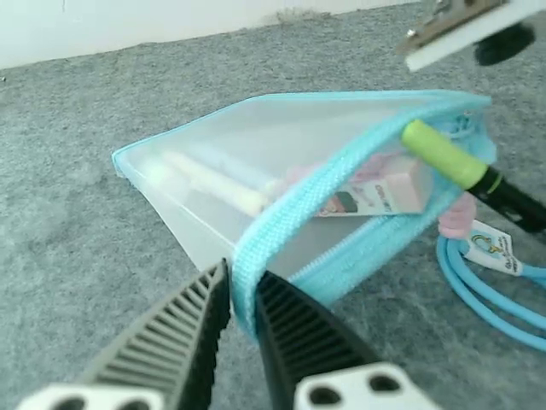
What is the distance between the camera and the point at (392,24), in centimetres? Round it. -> 38 cm.
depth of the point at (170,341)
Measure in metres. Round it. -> 0.09 m.
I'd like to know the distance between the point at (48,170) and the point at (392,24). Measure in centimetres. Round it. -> 34 cm.
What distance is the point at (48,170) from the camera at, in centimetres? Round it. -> 29 cm.
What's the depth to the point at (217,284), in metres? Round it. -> 0.11 m.
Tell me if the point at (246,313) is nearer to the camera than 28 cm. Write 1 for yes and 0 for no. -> 1
